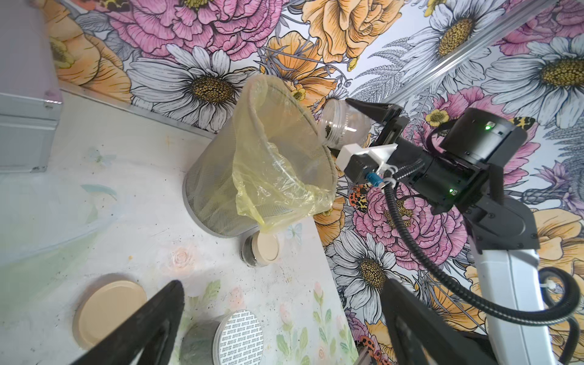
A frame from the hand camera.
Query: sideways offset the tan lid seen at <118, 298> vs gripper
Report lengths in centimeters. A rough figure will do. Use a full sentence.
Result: Seen from the wrist camera, the tan lid seen at <118, 298> is offset from the fingertips by 25 cm to the left.
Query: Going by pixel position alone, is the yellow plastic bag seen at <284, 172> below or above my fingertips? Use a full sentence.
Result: In the camera image, the yellow plastic bag seen at <284, 172> is above the fingertips.
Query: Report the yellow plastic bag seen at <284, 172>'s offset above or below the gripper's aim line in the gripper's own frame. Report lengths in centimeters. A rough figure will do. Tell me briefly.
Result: It's 4 cm down.
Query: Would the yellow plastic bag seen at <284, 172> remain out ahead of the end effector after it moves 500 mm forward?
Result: no
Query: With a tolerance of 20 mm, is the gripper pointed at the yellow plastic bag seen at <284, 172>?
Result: no
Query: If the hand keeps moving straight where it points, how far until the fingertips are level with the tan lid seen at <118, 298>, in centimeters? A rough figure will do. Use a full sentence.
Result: Counting only the direction the gripper points, the tan lid seen at <118, 298> is ahead of the jaw tips by 13 cm.
